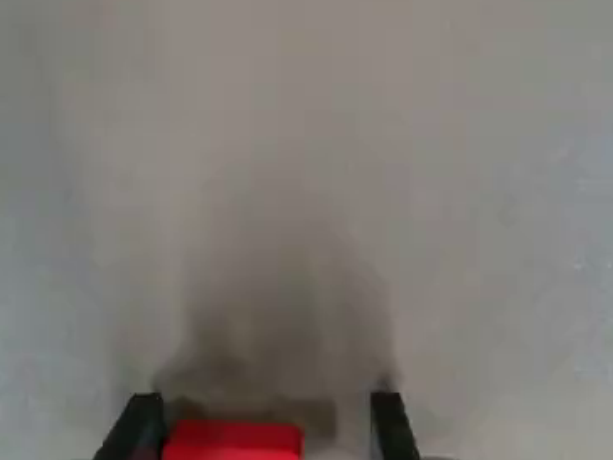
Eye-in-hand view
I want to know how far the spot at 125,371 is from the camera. 15.9 cm
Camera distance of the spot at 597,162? 14.6 cm
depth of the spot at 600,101 14.3 cm
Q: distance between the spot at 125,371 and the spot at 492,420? 8.9 cm
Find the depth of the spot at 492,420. 15.8 cm
